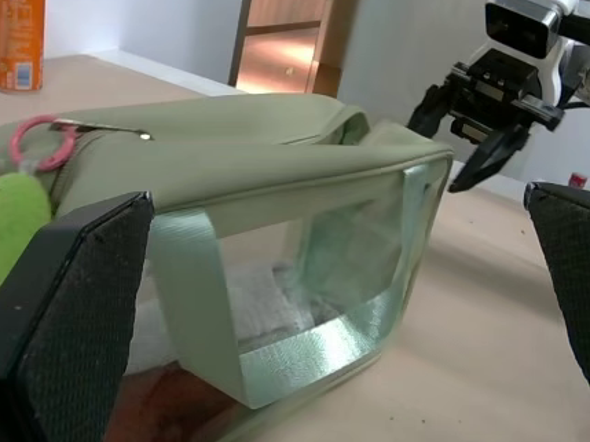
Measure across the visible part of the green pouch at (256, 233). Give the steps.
Actual size ≈ 17.2 cm
Endpoints: (237, 96), (281, 414)
Apparent size = √((281 - 237)² + (414 - 96)²) = 321 px
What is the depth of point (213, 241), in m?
0.18
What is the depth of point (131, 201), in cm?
9.4
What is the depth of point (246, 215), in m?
0.20
